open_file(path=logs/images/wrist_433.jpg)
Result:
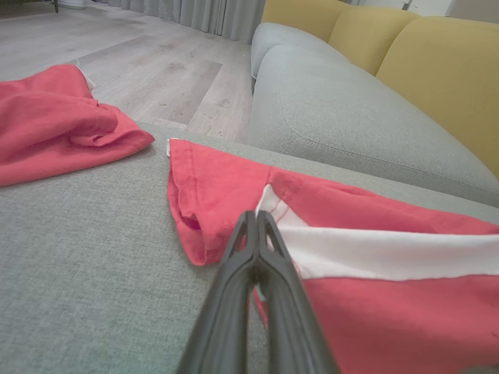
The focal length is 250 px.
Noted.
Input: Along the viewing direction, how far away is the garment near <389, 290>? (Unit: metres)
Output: About 0.122 m
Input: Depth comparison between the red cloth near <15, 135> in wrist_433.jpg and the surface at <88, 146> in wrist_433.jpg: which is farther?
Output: The surface at <88, 146> in wrist_433.jpg
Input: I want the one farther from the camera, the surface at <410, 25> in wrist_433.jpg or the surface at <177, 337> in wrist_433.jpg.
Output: The surface at <410, 25> in wrist_433.jpg
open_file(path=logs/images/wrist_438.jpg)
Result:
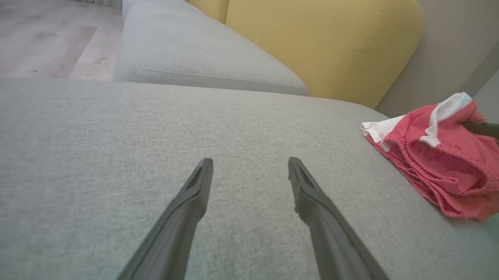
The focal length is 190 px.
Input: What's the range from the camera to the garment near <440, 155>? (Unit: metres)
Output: About 0.222 m
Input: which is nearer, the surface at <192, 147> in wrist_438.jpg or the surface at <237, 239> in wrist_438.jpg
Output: The surface at <237, 239> in wrist_438.jpg
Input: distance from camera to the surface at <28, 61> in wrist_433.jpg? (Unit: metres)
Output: About 1.232 m
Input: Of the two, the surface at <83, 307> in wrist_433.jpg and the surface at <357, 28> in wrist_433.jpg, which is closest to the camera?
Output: The surface at <83, 307> in wrist_433.jpg
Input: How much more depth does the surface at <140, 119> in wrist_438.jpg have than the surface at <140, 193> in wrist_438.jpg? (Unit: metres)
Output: About 0.060 m
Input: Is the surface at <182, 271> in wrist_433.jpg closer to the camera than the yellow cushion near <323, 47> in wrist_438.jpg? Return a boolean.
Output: True
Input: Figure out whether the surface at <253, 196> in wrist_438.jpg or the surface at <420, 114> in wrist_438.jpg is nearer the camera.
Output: The surface at <253, 196> in wrist_438.jpg
